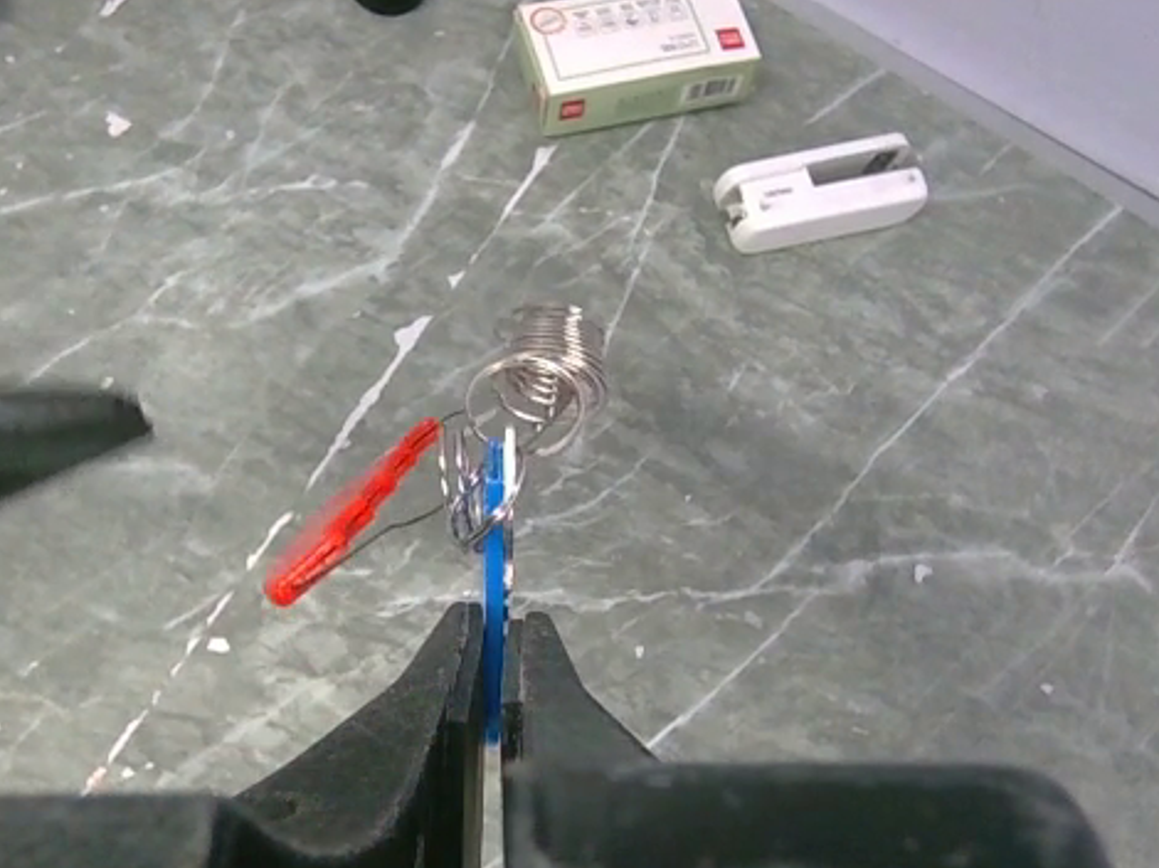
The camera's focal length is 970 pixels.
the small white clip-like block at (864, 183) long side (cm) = 10
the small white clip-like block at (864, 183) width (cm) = 4
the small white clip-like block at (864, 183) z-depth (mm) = 474
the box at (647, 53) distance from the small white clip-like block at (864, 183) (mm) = 124
